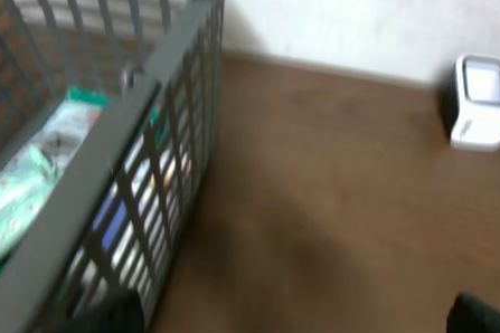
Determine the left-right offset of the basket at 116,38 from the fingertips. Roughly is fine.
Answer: left by 22 cm
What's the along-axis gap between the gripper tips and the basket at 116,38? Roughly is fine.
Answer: approximately 39 cm
